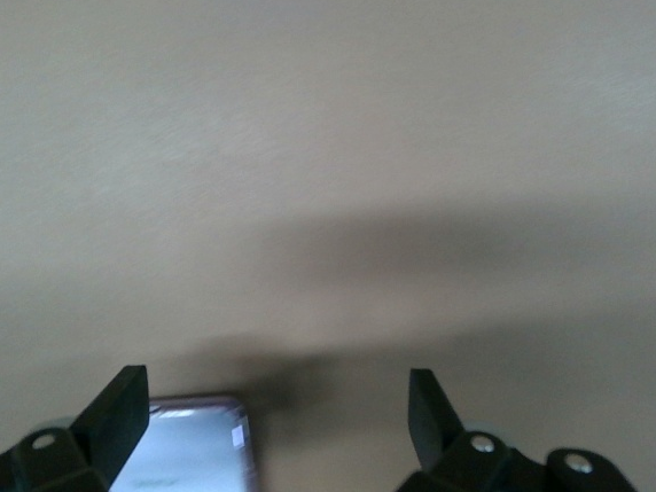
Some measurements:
Operator: Does the TCP fall short of the phone at column 186, row 446 after 20mm along its heading? Format: JSON
Robot: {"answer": false}
Operator: How far laterally do the gripper fingers have to travel to be aligned with the phone at column 186, row 446 (millimetres)? No need to be exact. Format: JSON Positive means left.
Robot: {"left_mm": 39}
